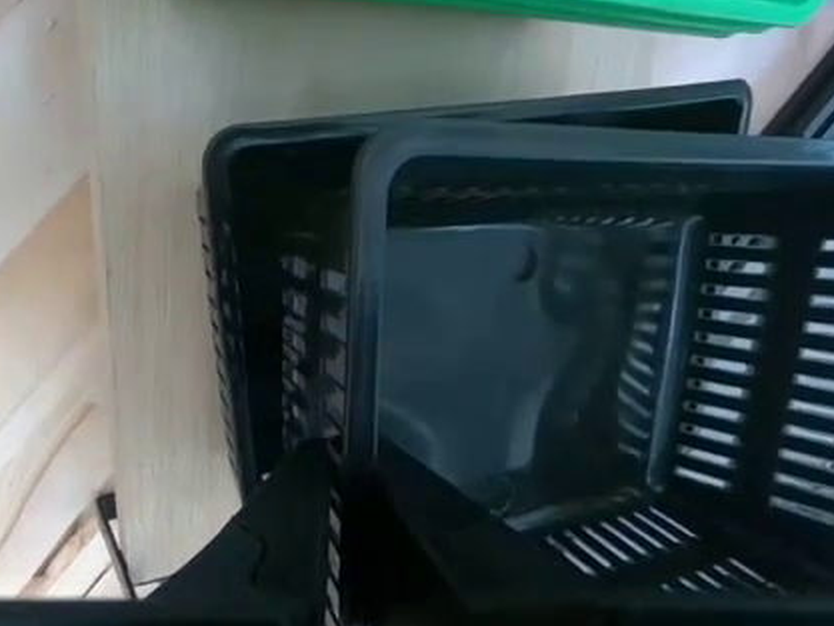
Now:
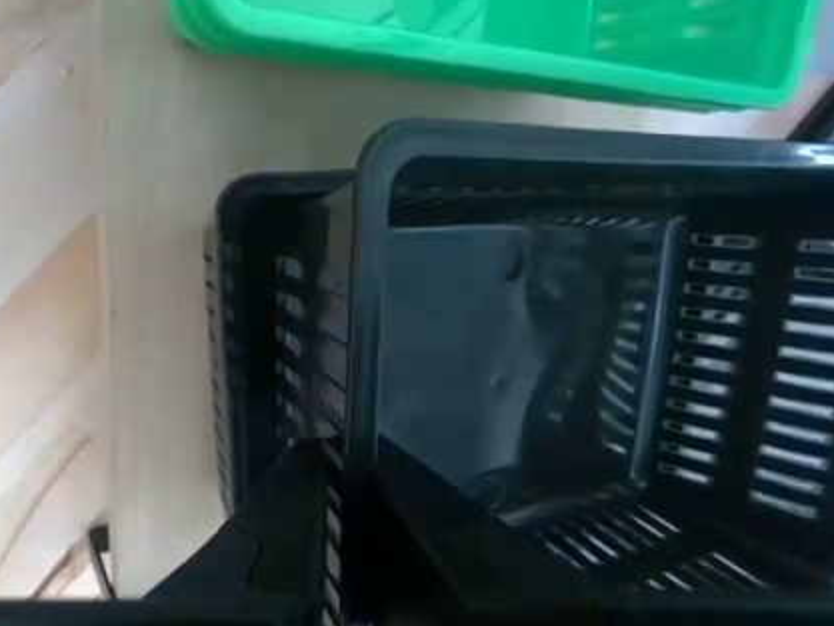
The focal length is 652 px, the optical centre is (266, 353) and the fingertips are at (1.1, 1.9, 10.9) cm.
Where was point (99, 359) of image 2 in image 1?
[98, 325]
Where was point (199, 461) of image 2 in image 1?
[206, 426]
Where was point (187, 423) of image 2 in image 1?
[191, 387]
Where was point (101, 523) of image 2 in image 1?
[108, 490]
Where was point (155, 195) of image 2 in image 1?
[148, 145]
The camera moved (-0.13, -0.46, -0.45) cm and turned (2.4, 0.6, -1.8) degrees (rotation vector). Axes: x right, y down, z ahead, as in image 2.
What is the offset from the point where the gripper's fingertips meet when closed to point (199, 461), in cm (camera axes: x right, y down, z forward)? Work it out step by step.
Same point in image 1: (206, 426)
Lens distortion: small
Corrected for the turn = (206, 426) rotated by (-2.4, -0.6, 1.8) degrees = (196, 452)
Shift in y = 452 - 461 = -9 px, too small to triangulate
Depth ~ 20.3 cm
Right of the camera = (x - centre x) * depth / focal length = (199 - 266) * 20.3 / 652 = -2.1 cm
Down from the camera = (y - centre y) * depth / focal length = (461 - 353) * 20.3 / 652 = 3.4 cm
From the fingertips = (right, down, depth) - fingertips = (-2.1, 3.4, 20.3) - (1.1, 1.9, 10.9) = (-3.2, 1.5, 9.4) cm
Between the fingers? no
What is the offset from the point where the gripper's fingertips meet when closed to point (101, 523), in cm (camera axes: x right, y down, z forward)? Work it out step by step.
Same point in image 1: (108, 490)
Lens distortion: small
Corrected for the turn = (108, 490) rotated by (-2.4, -0.6, 1.8) degrees = (94, 514)
Shift in y = 514 - 523 = -9 px, too small to triangulate
Depth ~ 24.2 cm
Right of the camera = (x - centre x) * depth / focal length = (101 - 266) * 24.2 / 652 = -6.1 cm
Down from the camera = (y - centre y) * depth / focal length = (523 - 353) * 24.2 / 652 = 6.3 cm
From the fingertips = (right, down, depth) - fingertips = (-6.1, 6.3, 24.2) - (1.1, 1.9, 10.9) = (-7.2, 4.4, 13.3) cm
Between the fingers? no
